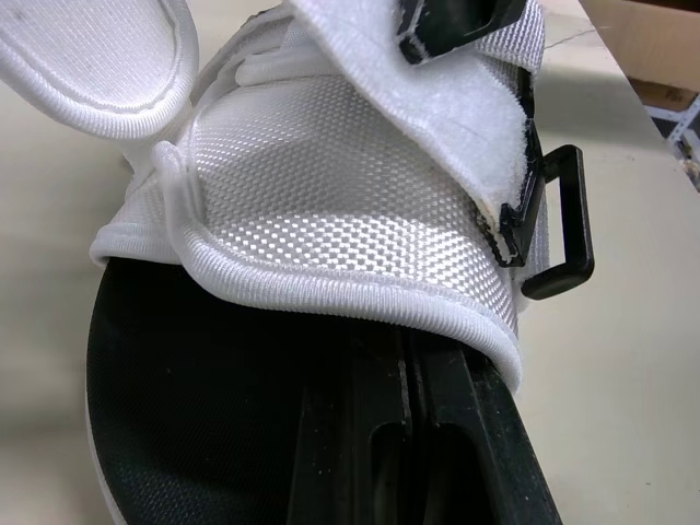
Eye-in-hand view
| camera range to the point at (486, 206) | 2.8 inches |
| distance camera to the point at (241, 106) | 3.5 inches |
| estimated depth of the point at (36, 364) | 3.8 inches |
